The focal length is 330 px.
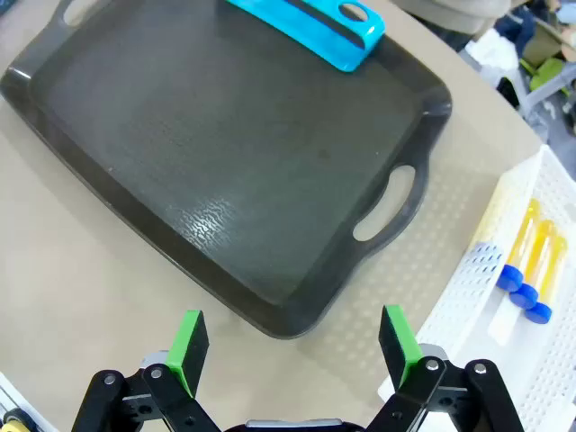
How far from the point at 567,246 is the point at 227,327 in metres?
0.386

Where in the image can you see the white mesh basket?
(541, 378)

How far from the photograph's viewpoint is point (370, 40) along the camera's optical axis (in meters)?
0.246

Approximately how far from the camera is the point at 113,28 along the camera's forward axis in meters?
0.265

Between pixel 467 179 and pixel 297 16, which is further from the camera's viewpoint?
pixel 467 179

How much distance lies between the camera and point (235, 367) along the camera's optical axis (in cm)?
24.3

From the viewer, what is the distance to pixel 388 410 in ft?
0.247

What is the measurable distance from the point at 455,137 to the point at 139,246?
324mm

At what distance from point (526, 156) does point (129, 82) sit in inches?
17.76

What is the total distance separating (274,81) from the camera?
280 mm

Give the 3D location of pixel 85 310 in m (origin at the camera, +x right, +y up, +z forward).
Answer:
(-0.169, -0.073, 0.230)

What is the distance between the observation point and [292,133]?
0.903ft

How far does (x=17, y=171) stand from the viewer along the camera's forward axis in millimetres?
234

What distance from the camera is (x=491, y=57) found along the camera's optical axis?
4.521ft

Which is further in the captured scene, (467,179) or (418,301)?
(467,179)

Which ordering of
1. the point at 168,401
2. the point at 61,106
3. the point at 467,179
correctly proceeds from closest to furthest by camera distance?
the point at 168,401, the point at 61,106, the point at 467,179

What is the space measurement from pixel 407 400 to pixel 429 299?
22.1 cm

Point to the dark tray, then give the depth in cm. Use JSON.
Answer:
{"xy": [224, 152], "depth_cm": 26.3}

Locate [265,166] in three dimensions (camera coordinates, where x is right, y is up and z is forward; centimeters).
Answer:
(-1.9, 4.6, 26.7)

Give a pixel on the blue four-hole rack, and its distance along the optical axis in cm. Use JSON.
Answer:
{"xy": [311, 27], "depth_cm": 26.1}
